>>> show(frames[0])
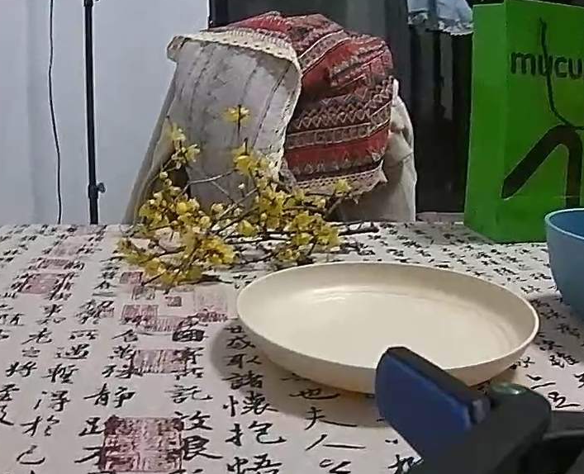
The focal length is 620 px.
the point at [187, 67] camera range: 1.23 m
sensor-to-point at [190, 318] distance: 0.45 m
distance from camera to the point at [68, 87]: 1.71 m
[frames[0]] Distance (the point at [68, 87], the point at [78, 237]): 1.22 m
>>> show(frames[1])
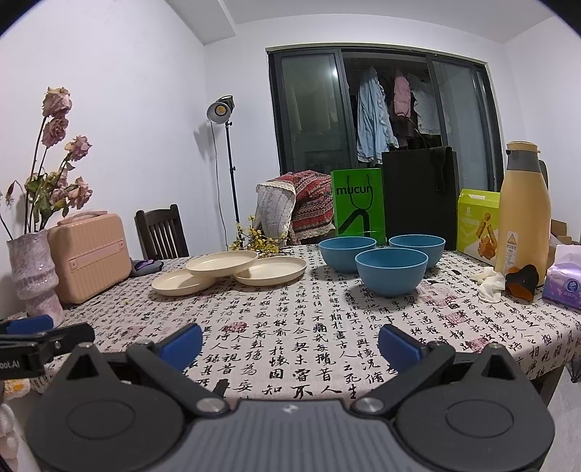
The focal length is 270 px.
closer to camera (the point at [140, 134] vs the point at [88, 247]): The point at [88, 247]
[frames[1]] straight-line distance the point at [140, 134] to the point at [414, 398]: 1.58 m
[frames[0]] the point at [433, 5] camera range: 2.62 m
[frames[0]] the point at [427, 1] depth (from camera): 2.65 m
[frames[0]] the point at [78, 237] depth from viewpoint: 0.66 m
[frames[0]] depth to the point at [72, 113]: 1.74 m
